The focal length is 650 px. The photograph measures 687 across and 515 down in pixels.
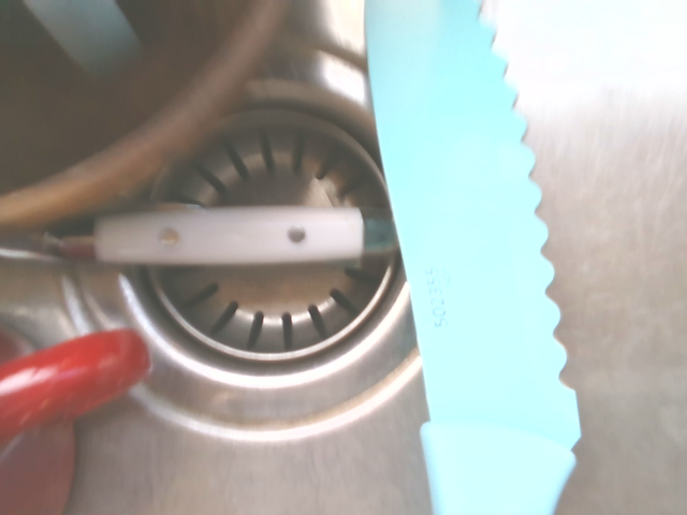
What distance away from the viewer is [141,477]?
146 mm

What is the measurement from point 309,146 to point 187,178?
2.9cm

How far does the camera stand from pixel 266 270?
154 millimetres

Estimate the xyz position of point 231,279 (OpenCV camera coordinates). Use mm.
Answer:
(-27, 7, 154)

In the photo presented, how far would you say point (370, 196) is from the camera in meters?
0.150

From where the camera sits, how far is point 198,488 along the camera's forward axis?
14.6cm

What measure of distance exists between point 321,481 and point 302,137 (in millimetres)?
78

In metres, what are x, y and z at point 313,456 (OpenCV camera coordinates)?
(-0.007, 0.046, 0.146)

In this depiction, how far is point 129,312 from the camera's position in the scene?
0.475 feet

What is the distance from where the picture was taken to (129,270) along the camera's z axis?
0.146m

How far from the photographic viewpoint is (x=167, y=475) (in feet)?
0.479

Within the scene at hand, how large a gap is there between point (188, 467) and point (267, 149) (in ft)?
0.242

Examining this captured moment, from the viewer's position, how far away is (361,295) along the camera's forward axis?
0.153 m

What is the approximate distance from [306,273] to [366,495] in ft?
0.170

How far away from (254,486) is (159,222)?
0.062m

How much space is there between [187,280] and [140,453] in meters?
0.040

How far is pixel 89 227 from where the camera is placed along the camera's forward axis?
0.136 m

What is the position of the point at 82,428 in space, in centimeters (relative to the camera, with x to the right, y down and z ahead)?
(-5.8, 3.9, 14.6)
